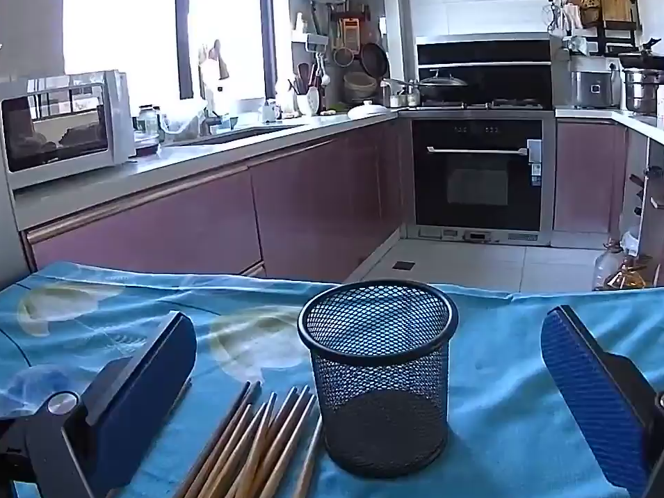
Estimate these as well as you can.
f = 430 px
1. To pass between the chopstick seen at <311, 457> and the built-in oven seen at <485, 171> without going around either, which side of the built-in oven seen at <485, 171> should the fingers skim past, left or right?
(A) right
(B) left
B
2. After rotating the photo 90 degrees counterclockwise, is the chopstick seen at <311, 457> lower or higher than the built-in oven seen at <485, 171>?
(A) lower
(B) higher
A
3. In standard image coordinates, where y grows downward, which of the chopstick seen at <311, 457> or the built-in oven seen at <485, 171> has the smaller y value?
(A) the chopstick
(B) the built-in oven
B
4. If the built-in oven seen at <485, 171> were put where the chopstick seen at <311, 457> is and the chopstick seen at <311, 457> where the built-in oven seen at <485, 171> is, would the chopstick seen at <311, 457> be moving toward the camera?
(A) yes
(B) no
B
